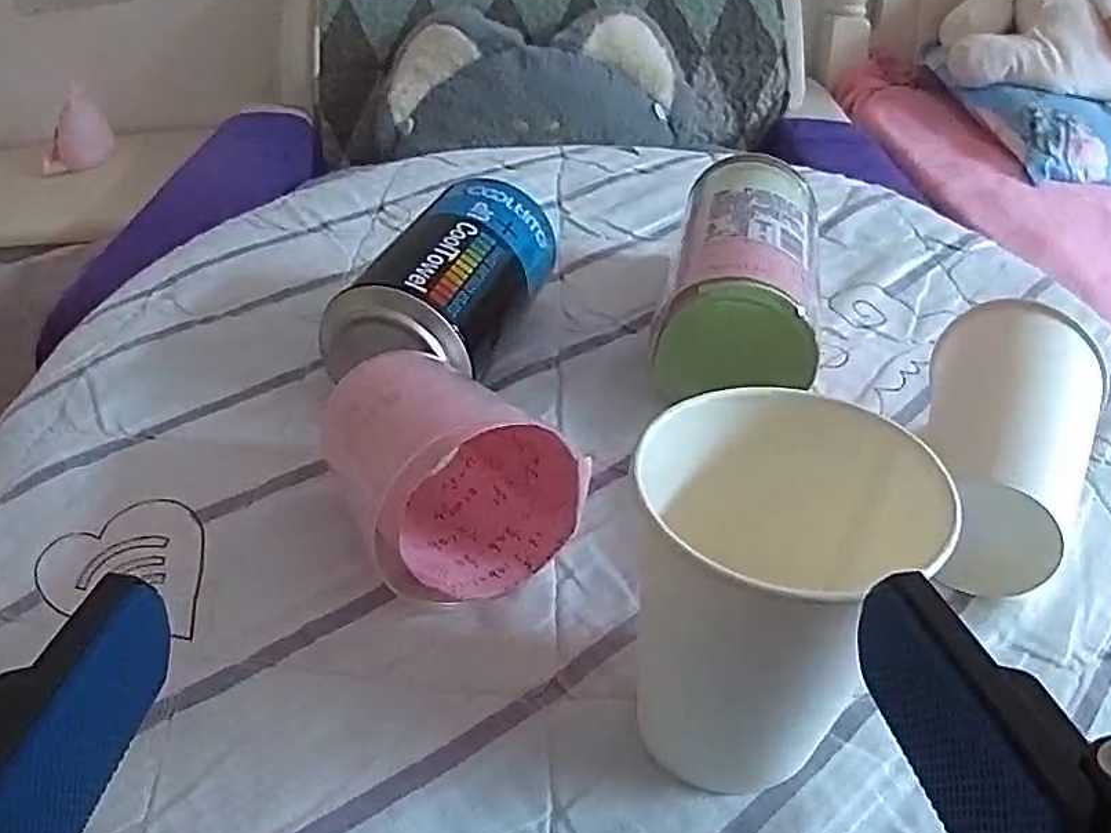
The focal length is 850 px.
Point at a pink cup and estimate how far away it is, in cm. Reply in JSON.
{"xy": [461, 490], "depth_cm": 29.8}
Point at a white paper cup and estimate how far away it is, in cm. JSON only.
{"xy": [783, 502], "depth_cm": 20.9}
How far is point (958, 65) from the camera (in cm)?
108.7
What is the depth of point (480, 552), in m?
0.276
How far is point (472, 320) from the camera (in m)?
0.318
